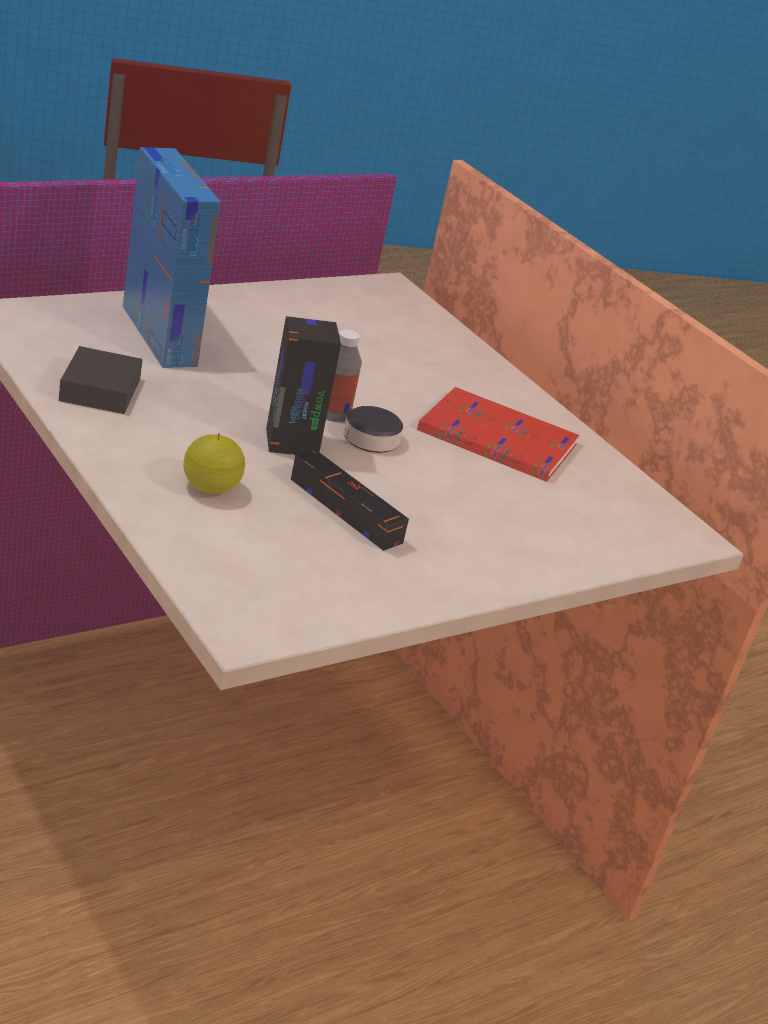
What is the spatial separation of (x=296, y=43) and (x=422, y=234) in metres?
0.798

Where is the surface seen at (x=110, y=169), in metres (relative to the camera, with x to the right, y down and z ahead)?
(-0.647, -0.810, 3.412)

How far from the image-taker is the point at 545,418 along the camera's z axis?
2314 mm

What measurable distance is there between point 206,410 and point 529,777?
3.374 ft

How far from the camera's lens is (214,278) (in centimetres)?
259.5

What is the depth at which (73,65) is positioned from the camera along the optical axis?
440.0cm

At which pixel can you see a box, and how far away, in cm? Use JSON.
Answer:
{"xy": [170, 256], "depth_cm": 212.9}

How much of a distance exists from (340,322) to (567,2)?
8.548 feet

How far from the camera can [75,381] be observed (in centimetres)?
204.5

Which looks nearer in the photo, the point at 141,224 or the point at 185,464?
the point at 185,464

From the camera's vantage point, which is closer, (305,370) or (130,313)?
(305,370)

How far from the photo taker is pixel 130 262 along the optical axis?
7.538ft

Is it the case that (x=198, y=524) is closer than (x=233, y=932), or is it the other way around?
(x=198, y=524)

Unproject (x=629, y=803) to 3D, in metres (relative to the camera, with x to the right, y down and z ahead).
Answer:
(0.423, 0.502, 2.482)

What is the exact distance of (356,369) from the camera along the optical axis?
83.86 inches

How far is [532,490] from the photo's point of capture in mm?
2112

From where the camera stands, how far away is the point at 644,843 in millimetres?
2464

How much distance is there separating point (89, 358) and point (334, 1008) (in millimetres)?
1070
